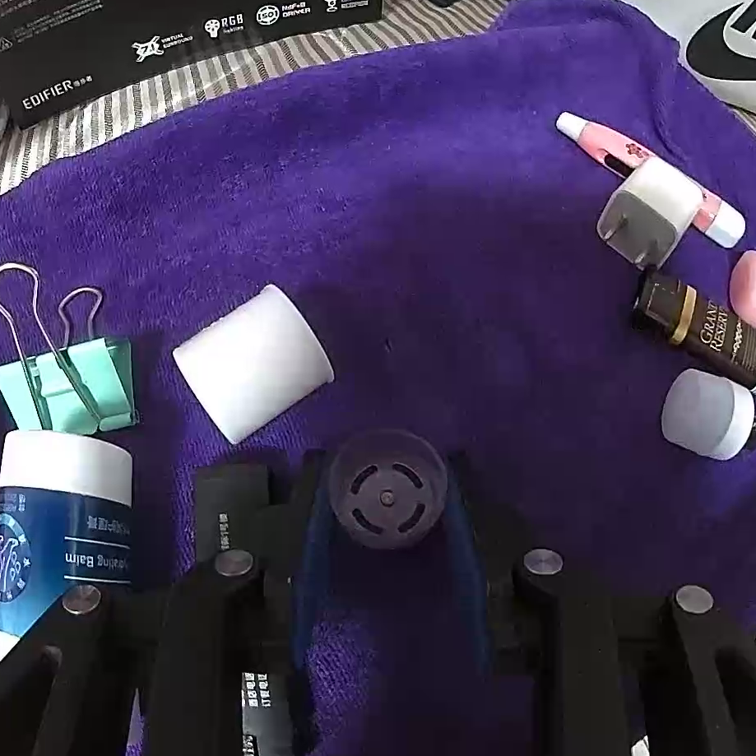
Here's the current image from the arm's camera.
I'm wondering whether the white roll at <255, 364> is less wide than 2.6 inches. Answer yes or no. Yes.
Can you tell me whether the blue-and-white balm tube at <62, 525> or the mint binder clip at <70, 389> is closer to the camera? blue-and-white balm tube
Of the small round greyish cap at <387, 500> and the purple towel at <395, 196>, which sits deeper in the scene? purple towel
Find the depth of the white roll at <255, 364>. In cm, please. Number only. 11.3
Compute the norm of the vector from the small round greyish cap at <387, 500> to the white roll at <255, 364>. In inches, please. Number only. 1.7
